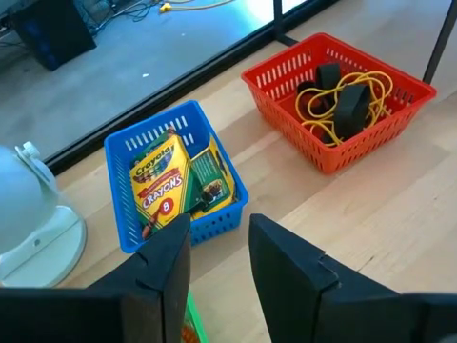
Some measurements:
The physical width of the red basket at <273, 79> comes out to 0.150 m.
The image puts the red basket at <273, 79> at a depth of 0.368 m.
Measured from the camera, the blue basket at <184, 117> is 0.353 m away.
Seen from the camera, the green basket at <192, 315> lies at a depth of 0.206 m.
